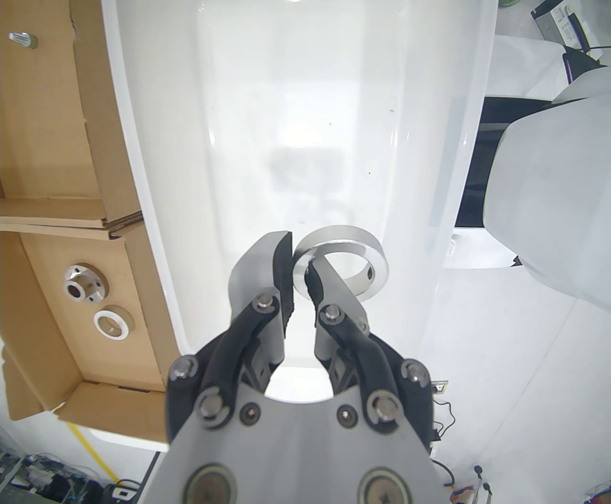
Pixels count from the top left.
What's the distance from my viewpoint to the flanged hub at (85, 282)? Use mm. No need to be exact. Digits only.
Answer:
265
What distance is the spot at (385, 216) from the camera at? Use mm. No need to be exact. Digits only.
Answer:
227
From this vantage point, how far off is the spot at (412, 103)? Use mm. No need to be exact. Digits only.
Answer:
189
